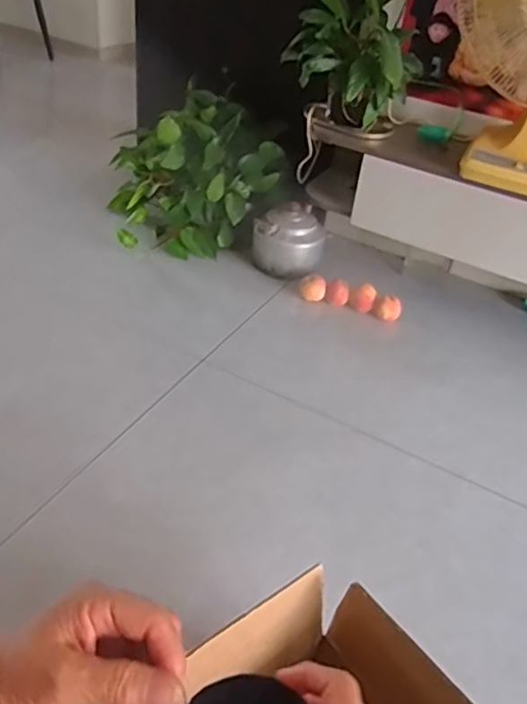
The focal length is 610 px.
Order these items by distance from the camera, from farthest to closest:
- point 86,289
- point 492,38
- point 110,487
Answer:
point 86,289 > point 492,38 > point 110,487

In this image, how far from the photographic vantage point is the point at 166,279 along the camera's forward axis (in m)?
1.703

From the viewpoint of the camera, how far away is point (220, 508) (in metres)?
1.072

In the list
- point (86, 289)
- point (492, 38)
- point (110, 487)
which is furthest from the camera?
point (86, 289)

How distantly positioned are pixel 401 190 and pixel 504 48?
0.388m

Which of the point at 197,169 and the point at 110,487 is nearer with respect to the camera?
the point at 110,487

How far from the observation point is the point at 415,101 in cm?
159.8

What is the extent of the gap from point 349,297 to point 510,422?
1.640 feet

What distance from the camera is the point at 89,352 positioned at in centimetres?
132.4

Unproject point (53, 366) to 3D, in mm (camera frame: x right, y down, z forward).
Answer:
(-435, 29, 1270)

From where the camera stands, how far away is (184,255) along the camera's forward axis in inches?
67.48

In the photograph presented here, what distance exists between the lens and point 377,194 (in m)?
1.545

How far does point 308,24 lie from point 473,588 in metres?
1.284

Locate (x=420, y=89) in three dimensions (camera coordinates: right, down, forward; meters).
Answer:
(0.412, -0.689, 1.592)

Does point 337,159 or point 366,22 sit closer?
point 366,22

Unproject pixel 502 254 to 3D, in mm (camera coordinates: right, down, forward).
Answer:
(652, -265, 1658)

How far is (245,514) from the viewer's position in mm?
1075

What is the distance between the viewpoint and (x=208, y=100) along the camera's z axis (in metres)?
1.772

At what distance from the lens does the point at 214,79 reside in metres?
1.816

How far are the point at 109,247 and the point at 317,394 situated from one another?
0.715 metres

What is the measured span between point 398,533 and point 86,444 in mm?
604

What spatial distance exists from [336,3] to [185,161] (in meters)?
0.557
